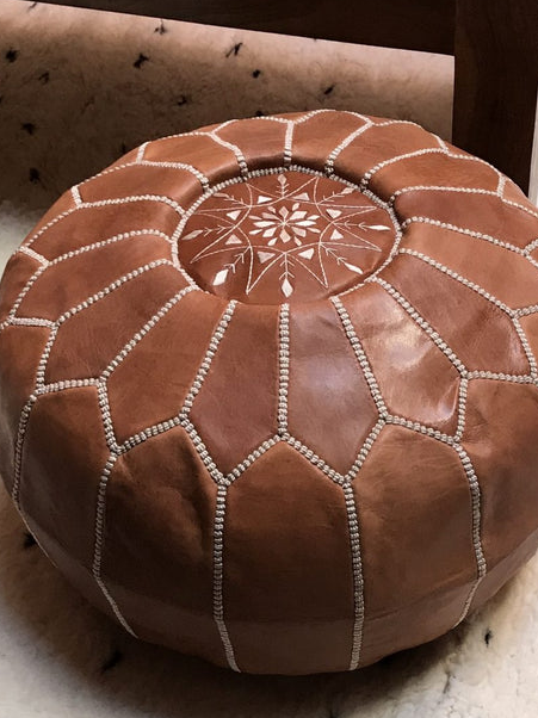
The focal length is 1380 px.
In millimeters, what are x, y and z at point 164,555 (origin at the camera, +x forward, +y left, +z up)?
(1242, 94, -177)

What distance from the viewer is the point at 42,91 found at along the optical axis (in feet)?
7.55

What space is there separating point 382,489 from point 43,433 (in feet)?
1.08

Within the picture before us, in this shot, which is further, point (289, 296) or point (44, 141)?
point (44, 141)

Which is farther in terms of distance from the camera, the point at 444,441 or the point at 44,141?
the point at 44,141

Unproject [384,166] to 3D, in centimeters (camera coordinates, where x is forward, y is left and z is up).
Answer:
(142, -12, 20)

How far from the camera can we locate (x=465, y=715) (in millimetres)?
1400

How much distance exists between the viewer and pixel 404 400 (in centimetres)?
124

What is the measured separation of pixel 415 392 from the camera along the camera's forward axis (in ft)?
4.07

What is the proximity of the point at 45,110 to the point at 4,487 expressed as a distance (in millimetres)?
832

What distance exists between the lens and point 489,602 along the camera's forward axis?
1.51 metres

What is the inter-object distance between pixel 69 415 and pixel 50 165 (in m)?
0.95

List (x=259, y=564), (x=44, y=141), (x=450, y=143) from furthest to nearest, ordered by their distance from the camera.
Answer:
(x=44, y=141) > (x=450, y=143) > (x=259, y=564)

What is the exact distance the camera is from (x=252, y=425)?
122 centimetres

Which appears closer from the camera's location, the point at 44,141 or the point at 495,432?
the point at 495,432

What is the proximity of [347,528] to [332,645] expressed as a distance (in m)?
0.15

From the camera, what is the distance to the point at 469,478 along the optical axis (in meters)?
1.24

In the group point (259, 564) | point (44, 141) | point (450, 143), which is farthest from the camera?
point (44, 141)

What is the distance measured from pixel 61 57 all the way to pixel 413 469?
1394 millimetres

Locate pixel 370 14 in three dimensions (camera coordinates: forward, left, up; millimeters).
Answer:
(1677, -124, 418)

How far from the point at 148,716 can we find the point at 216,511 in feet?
1.06

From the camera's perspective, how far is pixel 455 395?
4.11ft

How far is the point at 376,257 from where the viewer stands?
132cm
